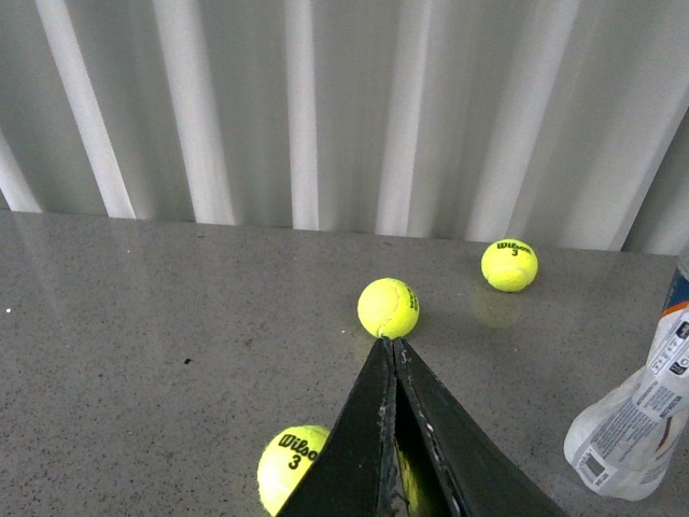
Give the depth of the point at (619, 279) relative to the camera. Give it in centimeters.

roughly 62 cm

Give the depth of the point at (66, 112) relative to the camera. Give it in centimeters.

roughly 60 cm

Measure the point at (644, 200) to the point at (66, 112), straight line. Give it in centimeters.

roughly 86 cm

Is the point at (490, 312) more distant from the camera than 81 cm? True or false?

false

Say the depth of the point at (644, 200). Give it in centimeters.

roughly 65 cm

What's the depth to the point at (102, 97)? Give it in centimeters.

roughly 56 cm

